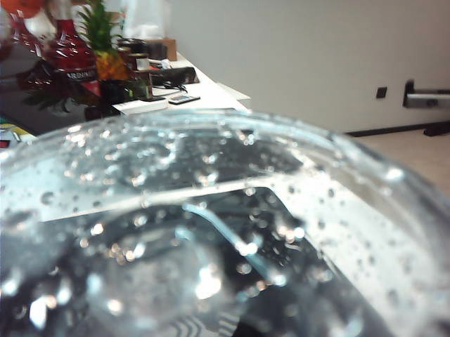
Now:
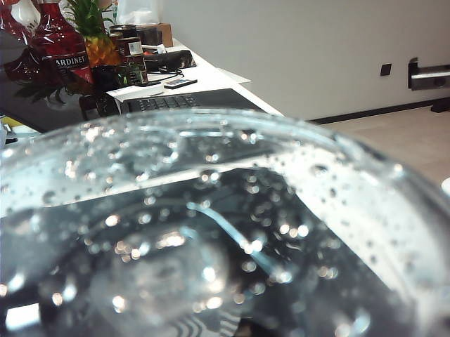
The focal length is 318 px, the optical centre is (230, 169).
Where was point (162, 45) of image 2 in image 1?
[167, 59]
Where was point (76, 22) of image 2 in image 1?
[88, 36]
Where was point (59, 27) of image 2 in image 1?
[72, 42]
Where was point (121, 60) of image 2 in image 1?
[128, 75]
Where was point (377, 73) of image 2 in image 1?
[372, 95]
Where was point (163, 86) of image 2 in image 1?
[167, 101]
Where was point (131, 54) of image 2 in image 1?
[139, 69]
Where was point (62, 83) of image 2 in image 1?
[70, 95]
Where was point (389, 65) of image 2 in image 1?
[385, 88]
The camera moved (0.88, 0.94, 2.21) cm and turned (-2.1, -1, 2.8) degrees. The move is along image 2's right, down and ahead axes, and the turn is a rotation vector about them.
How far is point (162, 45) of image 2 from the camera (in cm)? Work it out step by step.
In image 1: (167, 59)
Lens distortion: small
Without the rotation = (167, 59) rotated by (2.1, 1, -2.8) degrees = (166, 49)
Disparity in x = 166 - 162 = 4 px, too small to triangulate
Estimated depth ≈ 113.7 cm
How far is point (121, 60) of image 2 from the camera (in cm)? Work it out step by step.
In image 1: (128, 75)
Lens distortion: small
Without the rotation = (128, 75) rotated by (2.1, 1, -2.8) degrees = (128, 68)
Disparity in y = 68 - 60 = 8 px, too small to triangulate
Estimated depth ≈ 70.1 cm
